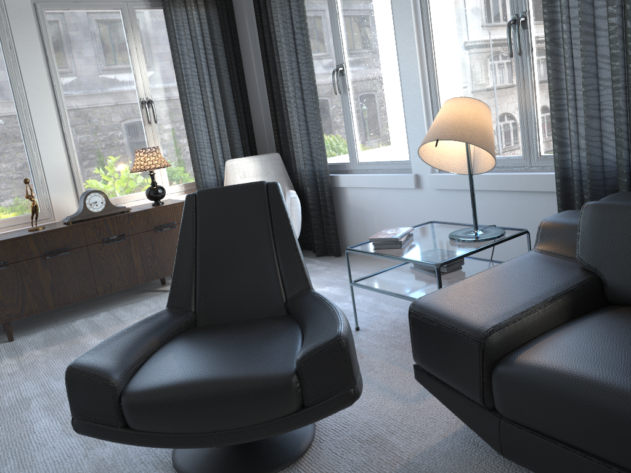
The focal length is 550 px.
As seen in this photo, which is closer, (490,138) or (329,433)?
(329,433)

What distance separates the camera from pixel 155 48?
410cm

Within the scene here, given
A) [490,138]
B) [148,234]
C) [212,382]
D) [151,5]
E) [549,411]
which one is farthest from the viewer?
[151,5]

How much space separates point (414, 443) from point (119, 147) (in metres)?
3.13

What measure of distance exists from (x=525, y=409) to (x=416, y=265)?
127 cm

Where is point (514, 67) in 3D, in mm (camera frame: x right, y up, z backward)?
(988, 730, -2707)

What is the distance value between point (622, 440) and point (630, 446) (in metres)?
0.02

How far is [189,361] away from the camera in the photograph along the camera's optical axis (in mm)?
1629

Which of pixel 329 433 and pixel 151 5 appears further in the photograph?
pixel 151 5

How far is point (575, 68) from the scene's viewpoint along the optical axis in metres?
2.30

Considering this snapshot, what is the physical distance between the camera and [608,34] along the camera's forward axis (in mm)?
2193

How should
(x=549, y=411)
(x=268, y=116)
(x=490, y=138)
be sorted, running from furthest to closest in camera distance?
(x=268, y=116) > (x=490, y=138) > (x=549, y=411)

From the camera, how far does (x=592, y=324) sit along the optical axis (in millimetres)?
1513

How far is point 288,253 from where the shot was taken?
201cm

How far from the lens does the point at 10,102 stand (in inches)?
141

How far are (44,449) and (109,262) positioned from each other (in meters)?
1.67

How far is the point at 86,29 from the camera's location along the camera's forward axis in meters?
3.82

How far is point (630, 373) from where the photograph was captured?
1.20 metres

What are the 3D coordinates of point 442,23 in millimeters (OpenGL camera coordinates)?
(701, 1056, -3010)

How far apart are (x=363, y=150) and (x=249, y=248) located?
6.41 ft

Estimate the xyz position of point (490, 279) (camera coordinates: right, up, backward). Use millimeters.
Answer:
(567, -209, -1767)

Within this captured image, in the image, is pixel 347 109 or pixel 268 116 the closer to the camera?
pixel 347 109

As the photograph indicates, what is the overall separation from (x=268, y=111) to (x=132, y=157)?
1.21 m
